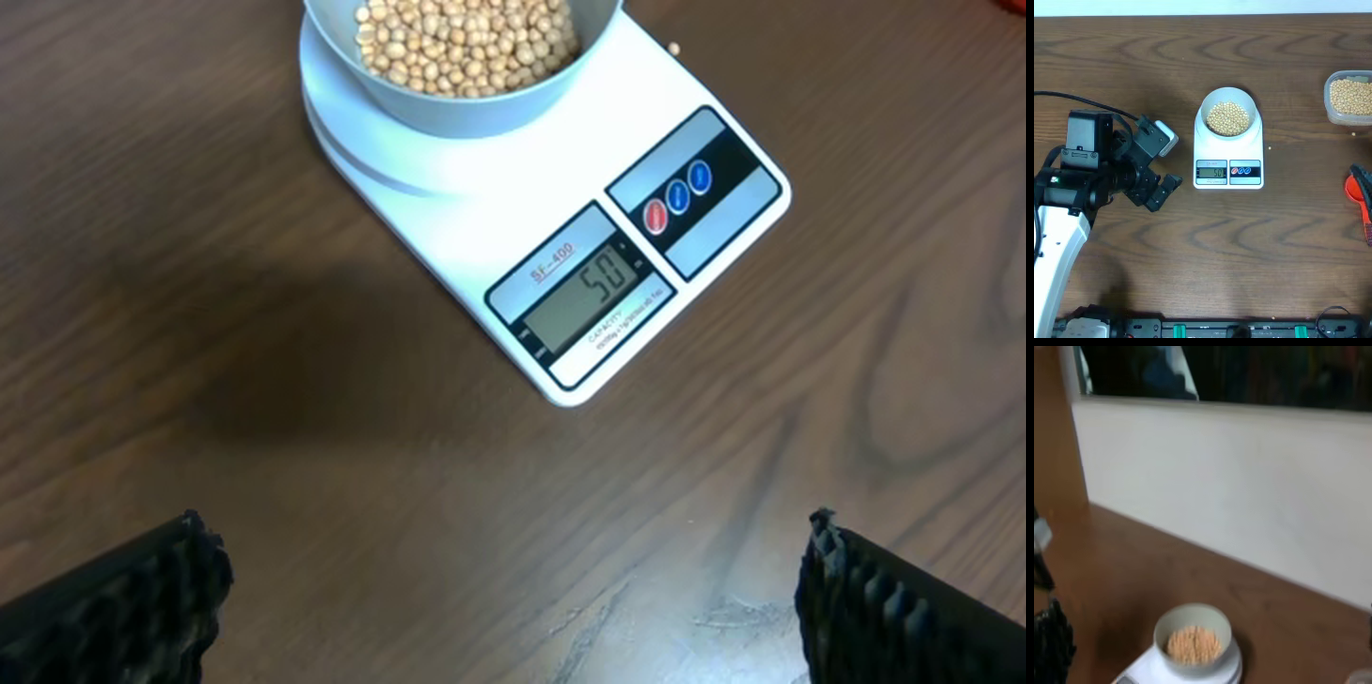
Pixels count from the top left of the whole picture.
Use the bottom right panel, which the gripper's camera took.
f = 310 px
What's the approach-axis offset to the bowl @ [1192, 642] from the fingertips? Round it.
I'd say 29 cm.

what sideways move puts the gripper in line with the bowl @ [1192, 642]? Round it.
Should be 3 cm to the left.

